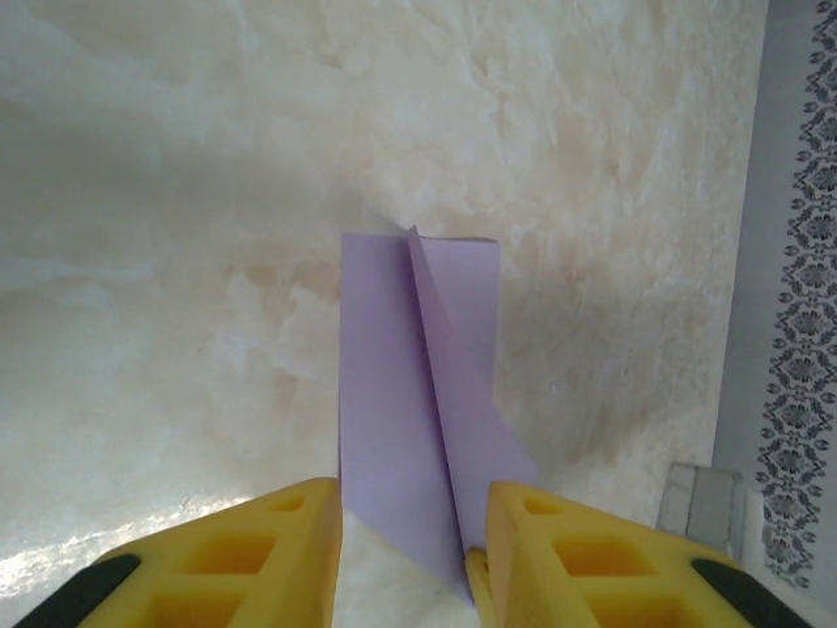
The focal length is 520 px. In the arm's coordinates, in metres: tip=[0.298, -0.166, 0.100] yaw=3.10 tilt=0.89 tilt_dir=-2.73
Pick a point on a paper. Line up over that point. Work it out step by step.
Paper: pixel (392, 393)
Going straight down, the gripper lands at: (195, 411)
Gap right in the image: about 0.082 m
Gap up in the image: about -0.010 m (measured in the arm's xy plane; from this camera angle, the point appears above the landing spot)
Image right, in the arm's axes = (cos(yaw), sin(yaw)) = (cos(3.10), sin(3.10)) = (-0.999, 0.042)
Image up, in the arm's axes = (-sin(yaw), cos(yaw)) = (-0.042, -0.999)
Move = gap right * image right + gap up * image up = 0.082 * (-0.999, 0.042) + (-0.010) * (-0.042, -0.999) = (-0.081, 0.013) m
Target = tip + move = (0.298, -0.166) + (-0.081, 0.013) = (0.217, -0.153) m
Length of the move = sqrt((-0.081)^2 + 0.013^2) = 0.082 m
Lined up before the move (within 0.02 m)? 0.082 >= 0.02, so no
